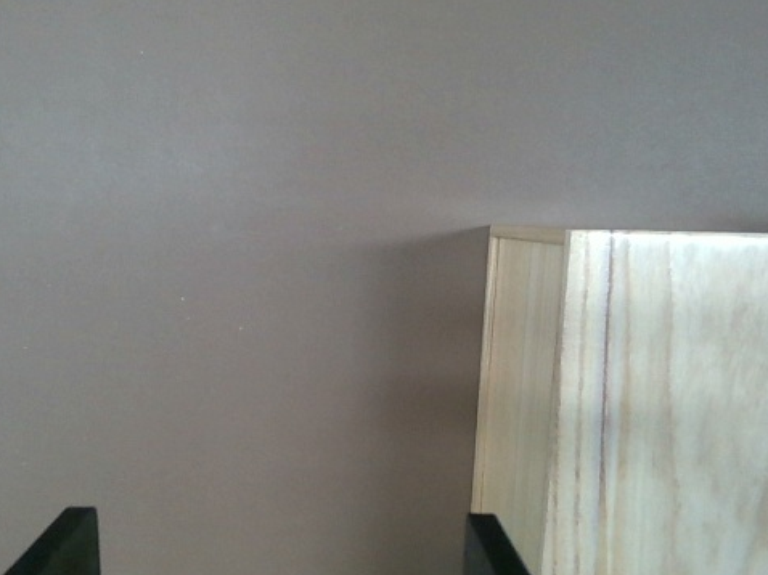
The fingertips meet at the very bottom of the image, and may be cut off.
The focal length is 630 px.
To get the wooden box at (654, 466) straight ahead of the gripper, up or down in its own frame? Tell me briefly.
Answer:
Move down.
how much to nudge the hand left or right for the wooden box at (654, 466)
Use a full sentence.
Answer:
The side-to-side move that centers the gripper on the wooden box is 10 inches to the right.
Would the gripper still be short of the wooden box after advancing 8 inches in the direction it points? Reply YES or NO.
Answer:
YES
